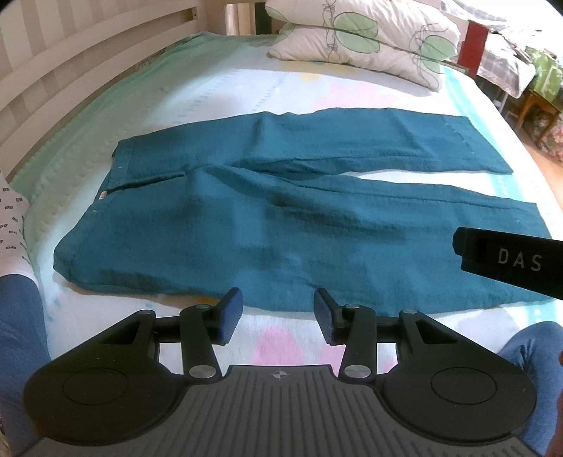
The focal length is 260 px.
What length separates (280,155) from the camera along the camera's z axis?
0.391m

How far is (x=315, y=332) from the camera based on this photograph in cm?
24.8

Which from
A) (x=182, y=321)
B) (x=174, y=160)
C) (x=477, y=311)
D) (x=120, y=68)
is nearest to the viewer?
(x=182, y=321)

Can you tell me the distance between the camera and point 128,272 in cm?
27.5

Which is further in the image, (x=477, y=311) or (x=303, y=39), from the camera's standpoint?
(x=303, y=39)

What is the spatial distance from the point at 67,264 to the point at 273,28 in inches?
47.89

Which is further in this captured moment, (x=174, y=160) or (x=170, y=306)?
(x=174, y=160)

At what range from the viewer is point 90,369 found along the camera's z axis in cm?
5.1

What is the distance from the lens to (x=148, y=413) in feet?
0.137

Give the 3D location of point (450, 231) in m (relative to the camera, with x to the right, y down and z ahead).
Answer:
(0.240, 0.000, 0.310)

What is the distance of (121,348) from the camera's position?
2.46 inches

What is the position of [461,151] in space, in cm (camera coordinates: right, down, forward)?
(37.6, -16.5, 42.3)

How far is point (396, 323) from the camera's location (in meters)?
0.089

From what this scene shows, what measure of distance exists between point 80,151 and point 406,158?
2.251ft

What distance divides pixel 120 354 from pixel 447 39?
0.850m

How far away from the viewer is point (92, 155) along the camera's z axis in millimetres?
448

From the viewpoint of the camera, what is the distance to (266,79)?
611 millimetres

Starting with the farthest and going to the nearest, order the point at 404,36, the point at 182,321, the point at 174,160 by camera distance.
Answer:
the point at 404,36, the point at 174,160, the point at 182,321

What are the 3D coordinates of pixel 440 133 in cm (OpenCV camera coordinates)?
(34.8, -21.3, 45.7)

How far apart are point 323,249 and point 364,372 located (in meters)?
0.244

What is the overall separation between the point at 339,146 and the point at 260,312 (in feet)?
0.972

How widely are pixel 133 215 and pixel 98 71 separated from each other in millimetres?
617

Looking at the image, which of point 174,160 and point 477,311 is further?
point 174,160
